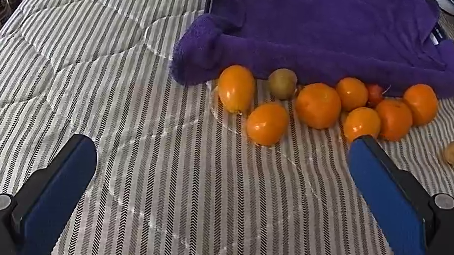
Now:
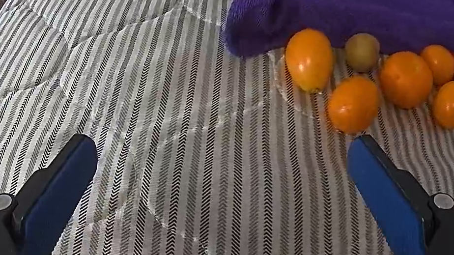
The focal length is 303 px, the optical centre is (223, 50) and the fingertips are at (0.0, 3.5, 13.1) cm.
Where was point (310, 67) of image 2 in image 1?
[235, 95]
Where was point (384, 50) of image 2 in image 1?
[302, 82]
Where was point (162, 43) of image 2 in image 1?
[126, 72]
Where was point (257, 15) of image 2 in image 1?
[196, 54]
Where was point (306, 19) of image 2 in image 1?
[235, 58]
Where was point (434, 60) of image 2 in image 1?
[347, 91]
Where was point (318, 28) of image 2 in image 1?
[244, 65]
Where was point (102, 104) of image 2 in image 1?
[79, 116]
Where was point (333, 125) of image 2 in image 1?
[252, 138]
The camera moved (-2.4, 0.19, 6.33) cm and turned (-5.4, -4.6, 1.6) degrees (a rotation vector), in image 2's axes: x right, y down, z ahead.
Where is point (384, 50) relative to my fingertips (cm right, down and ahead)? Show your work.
In image 1: (302, 82)
Lens distortion: too large to triangulate
Depth by eye: about 21.1 cm
Right of the camera: about 12.4 cm
Down from the camera: about 0.0 cm
Offset = (right, down, depth) - fingertips = (12.4, 0.0, 21.1) - (0.0, 3.5, 13.1) = (12.4, -3.5, 8.0) cm
Between the fingers? no
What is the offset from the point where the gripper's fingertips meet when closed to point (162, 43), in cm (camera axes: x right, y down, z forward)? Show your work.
In image 1: (126, 72)
Lens distortion: small
Without the rotation = (126, 72) rotated by (5.4, 4.6, -1.6) degrees = (153, 46)
Shift in x = 153 - 162 = -9 px, too small to triangulate
Depth by eye: about 21.1 cm
Right of the camera = (x - centre x) * depth / focal length = (162 - 223) * 21.1 / 303 = -4.2 cm
Down from the camera = (y - centre y) * depth / focal length = (43 - 50) * 21.1 / 303 = -0.5 cm
Offset = (right, down, depth) - fingertips = (-4.2, -0.5, 21.1) - (0.0, 3.5, 13.1) = (-4.2, -4.0, 8.0) cm
Between the fingers? no
